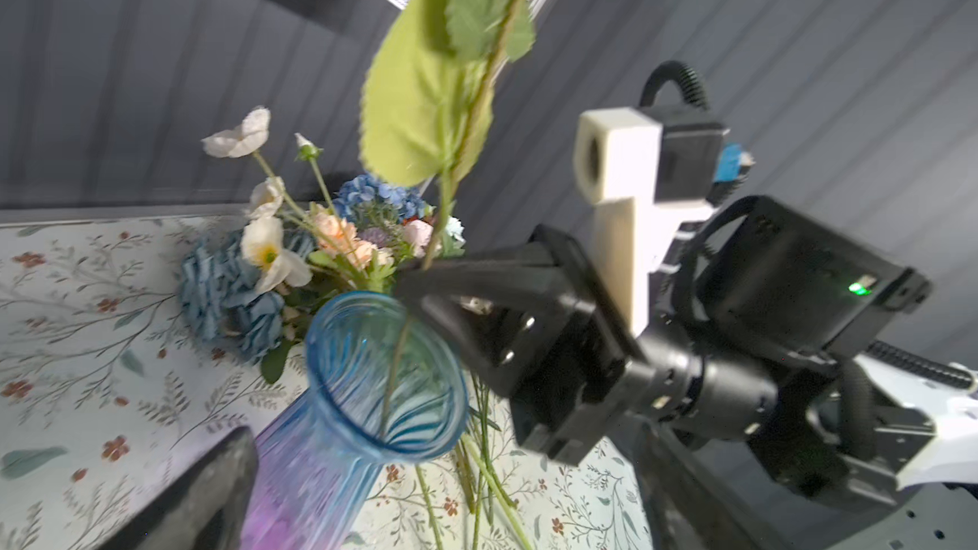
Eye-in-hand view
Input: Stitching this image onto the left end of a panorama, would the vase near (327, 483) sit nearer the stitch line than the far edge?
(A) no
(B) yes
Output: A
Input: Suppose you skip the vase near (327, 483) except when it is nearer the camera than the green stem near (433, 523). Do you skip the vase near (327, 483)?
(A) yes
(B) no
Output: B
